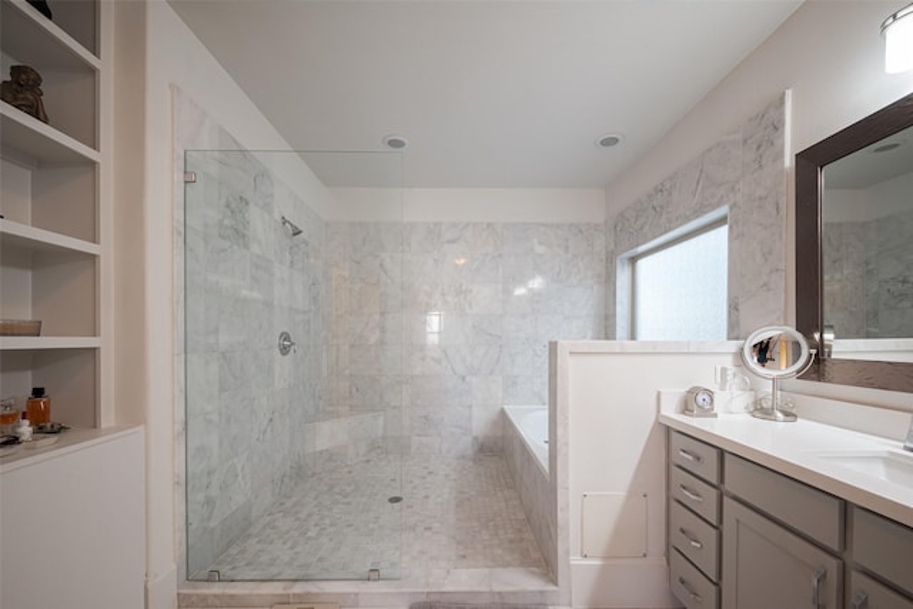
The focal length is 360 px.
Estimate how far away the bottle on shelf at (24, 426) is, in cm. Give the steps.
Edges: (21, 412), (28, 441)
Physical size ≈ 9.1 cm
Size in pixels = √((28 − 21)² + (441 − 412)²) = 30 px
Depth = focal length × physical size ÷ size in pixels = 360 × 9.1 ÷ 30 = 109.2 cm
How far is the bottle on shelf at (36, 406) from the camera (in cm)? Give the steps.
Edges: (37, 386), (37, 426)
Physical size ≈ 13.3 cm
Size in pixels = 426 − 386 = 40 px
Depth = focal length × physical size ÷ size in pixels = 360 × 13.3 ÷ 40 = 119.7 cm
